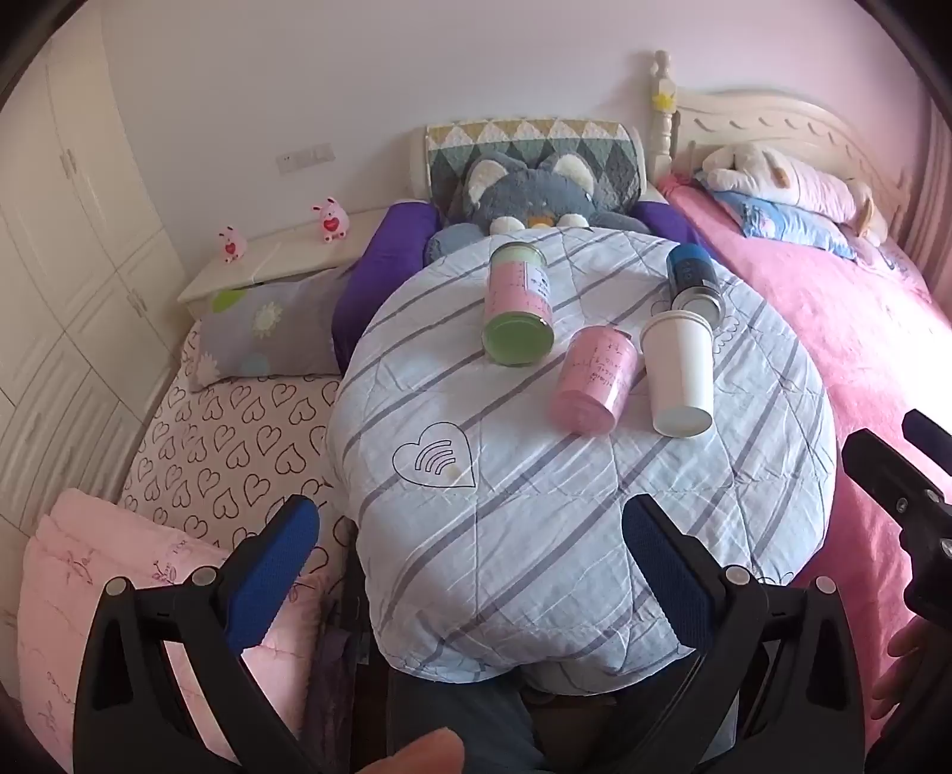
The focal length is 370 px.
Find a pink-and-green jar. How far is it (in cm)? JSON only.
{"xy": [517, 310], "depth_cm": 30.8}
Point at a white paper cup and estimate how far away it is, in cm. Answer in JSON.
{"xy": [679, 371], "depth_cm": 26.0}
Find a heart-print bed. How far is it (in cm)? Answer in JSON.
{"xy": [226, 434], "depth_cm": 90.1}
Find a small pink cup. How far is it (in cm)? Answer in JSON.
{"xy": [591, 378], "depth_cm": 26.1}
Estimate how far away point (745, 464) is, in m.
0.25
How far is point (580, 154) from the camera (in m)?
0.91
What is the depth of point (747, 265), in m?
0.69
